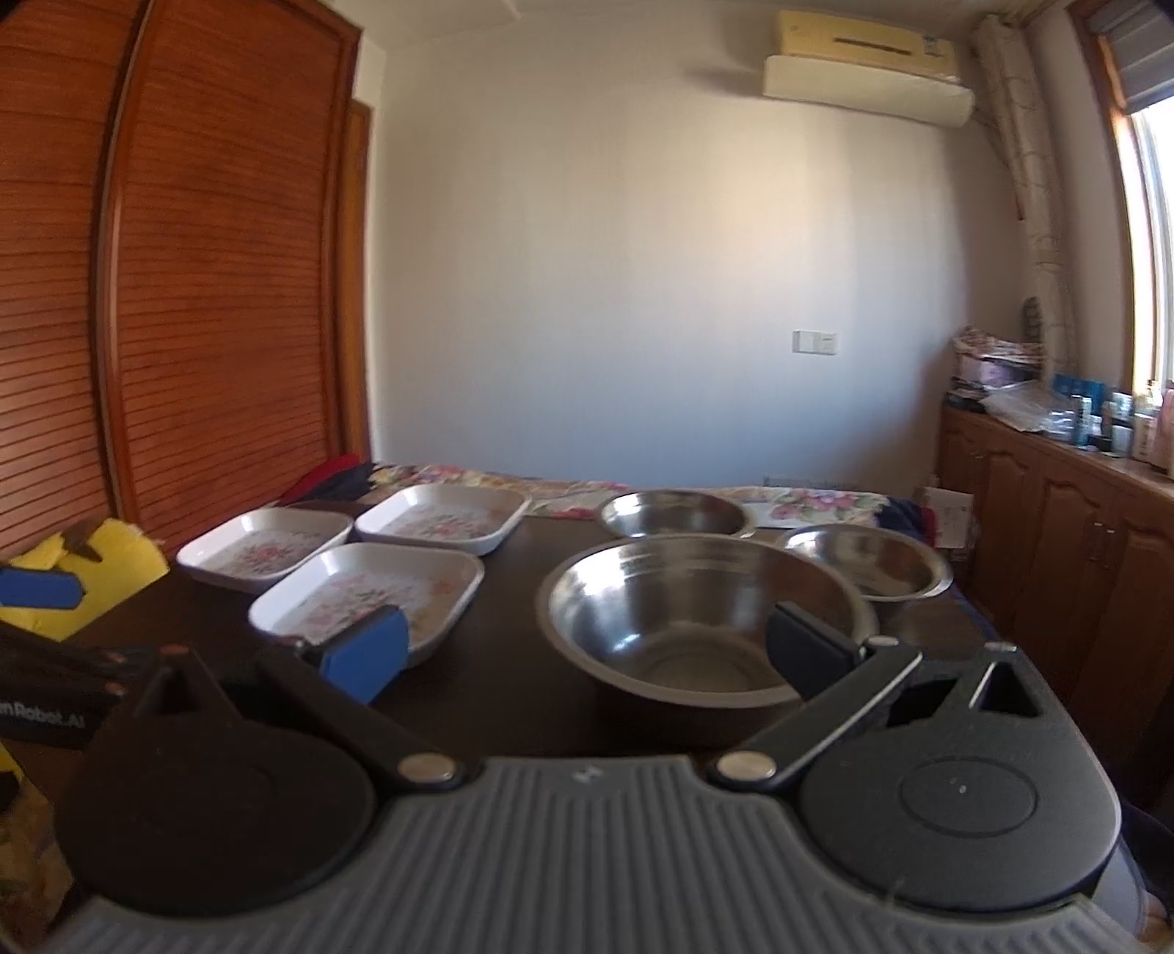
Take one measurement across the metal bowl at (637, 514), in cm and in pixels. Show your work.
Physical size ≈ 12.7 cm
Opposite edges: (596, 514), (747, 512)
Size in the image = √((747 − 596)² + (514 − 512)²) = 151 px
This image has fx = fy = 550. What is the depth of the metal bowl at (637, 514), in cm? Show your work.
Distance = focal length × physical size ÷ size in the image = 550 × 12.7 ÷ 151 = 46.3 cm
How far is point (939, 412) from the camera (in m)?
1.95
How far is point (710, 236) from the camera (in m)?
1.98
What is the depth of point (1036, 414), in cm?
128.9
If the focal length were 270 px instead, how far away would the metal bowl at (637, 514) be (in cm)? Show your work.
Distance = focal length × physical size ÷ size in the image = 270 × 12.7 ÷ 151 = 22.7 cm
